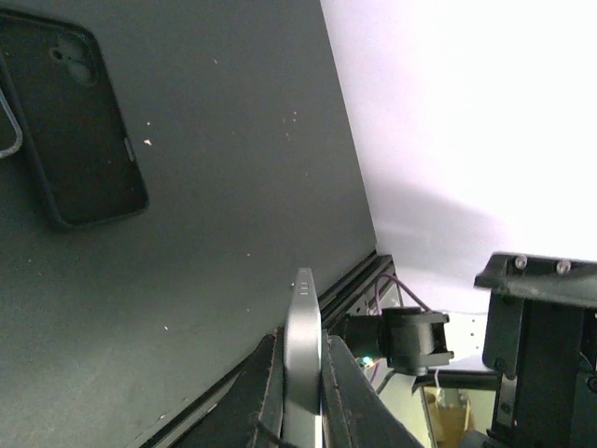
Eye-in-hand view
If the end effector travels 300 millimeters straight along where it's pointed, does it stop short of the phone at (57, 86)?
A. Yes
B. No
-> B
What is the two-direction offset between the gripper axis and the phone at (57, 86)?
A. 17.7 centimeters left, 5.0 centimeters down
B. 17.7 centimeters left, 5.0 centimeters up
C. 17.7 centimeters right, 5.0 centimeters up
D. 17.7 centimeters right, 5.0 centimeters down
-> B
